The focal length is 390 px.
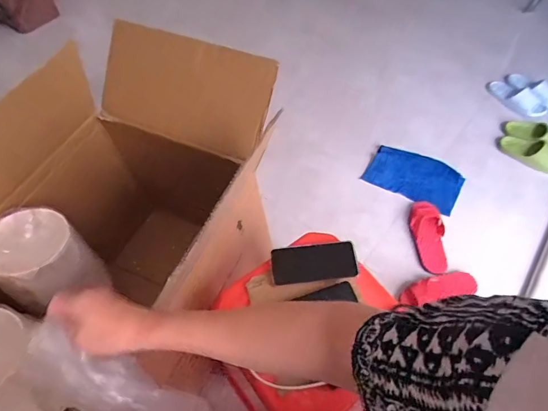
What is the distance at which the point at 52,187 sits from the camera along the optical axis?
1048 mm

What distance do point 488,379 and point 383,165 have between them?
124.2 centimetres

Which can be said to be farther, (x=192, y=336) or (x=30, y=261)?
(x=30, y=261)

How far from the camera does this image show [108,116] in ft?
3.396

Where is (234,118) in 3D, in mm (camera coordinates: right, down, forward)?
(-83, -186, 840)

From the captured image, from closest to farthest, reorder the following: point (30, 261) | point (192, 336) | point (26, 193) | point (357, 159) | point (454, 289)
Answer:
1. point (192, 336)
2. point (30, 261)
3. point (26, 193)
4. point (454, 289)
5. point (357, 159)

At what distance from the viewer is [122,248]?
3.927ft

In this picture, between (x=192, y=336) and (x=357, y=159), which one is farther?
(x=357, y=159)

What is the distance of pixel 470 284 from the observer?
1.171 metres

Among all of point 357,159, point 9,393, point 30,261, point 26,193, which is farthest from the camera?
point 357,159

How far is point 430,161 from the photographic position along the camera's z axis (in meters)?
1.396

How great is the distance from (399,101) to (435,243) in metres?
0.659

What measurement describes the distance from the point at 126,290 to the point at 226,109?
0.699 meters

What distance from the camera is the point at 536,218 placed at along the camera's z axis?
4.362 feet

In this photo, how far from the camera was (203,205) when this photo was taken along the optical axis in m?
1.189

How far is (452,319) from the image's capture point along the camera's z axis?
0.261 meters

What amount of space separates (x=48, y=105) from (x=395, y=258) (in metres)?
1.061

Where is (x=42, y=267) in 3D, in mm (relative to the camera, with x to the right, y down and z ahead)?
(-468, 126, 816)

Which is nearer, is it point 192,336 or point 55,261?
point 192,336

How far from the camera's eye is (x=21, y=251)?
819mm

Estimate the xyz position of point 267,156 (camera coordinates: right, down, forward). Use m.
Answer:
(-0.023, -0.202, 1.592)

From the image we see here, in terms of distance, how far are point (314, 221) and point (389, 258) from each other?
0.279 m

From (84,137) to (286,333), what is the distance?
854mm
